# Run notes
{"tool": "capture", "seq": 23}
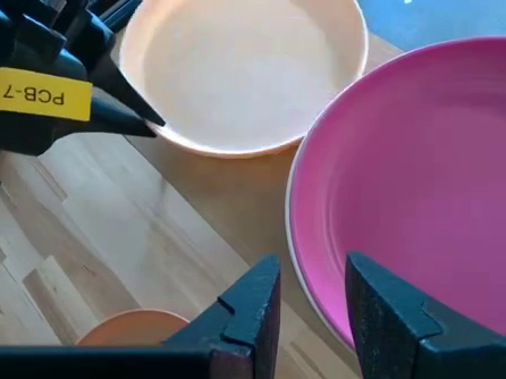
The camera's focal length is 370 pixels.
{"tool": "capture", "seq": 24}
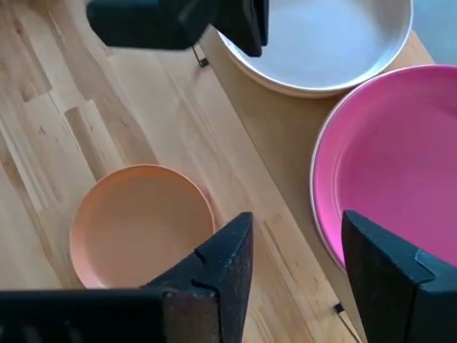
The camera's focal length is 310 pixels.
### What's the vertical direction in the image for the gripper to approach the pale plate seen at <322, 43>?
up

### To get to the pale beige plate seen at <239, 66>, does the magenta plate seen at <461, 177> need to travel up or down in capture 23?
up

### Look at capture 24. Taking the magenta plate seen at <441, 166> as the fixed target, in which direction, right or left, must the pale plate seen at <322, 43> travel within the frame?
right

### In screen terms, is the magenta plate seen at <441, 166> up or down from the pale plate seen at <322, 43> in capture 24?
down

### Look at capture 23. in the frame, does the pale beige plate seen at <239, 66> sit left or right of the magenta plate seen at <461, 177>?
left

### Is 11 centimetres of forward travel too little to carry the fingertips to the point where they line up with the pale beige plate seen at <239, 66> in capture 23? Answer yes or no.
yes

